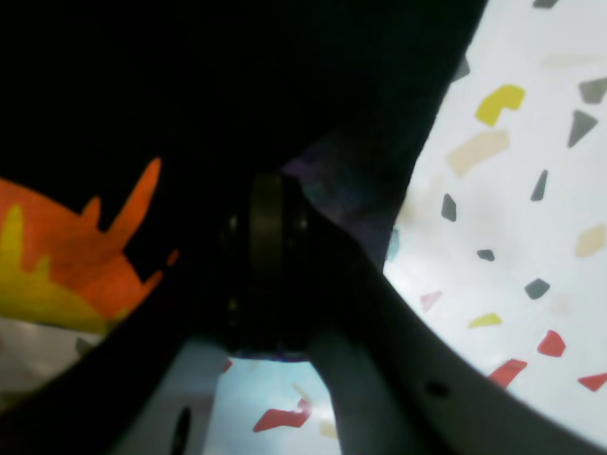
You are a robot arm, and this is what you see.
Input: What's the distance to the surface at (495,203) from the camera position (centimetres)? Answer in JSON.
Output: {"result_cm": 11.5}
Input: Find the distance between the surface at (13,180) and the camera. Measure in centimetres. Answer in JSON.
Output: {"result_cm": 11.0}
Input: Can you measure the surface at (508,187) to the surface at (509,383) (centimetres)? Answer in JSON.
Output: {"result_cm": 6.2}
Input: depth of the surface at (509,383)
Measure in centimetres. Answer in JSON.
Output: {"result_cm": 13.0}
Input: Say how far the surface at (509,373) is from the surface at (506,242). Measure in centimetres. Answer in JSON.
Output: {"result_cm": 4.3}
